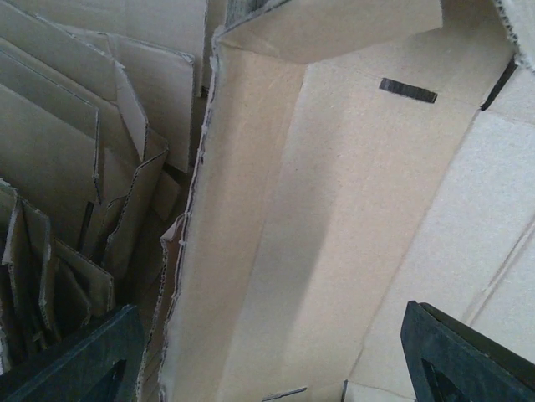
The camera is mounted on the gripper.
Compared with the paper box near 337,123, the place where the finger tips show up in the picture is lower.
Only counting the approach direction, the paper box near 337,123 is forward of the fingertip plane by 4.8 cm.
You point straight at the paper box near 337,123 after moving 2.3 cm right and 4.8 cm up.
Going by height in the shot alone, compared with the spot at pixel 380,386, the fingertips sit higher.
